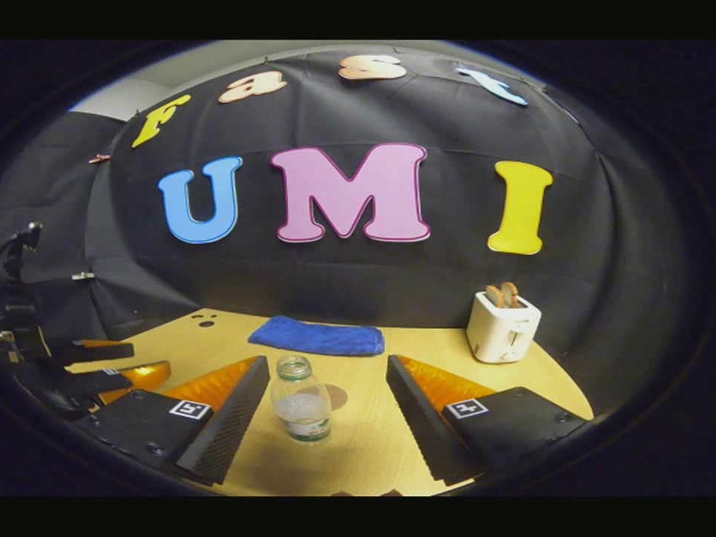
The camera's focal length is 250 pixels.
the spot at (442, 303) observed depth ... 71.6 centimeters.
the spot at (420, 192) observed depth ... 63.2 centimeters.
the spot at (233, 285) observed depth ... 75.8 centimeters.
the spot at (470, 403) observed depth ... 7.7 centimeters.
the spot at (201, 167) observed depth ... 63.7 centimeters.
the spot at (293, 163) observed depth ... 63.6 centimeters.
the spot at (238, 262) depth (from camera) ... 73.4 centimeters.
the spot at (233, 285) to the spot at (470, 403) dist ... 82.6 centimeters.
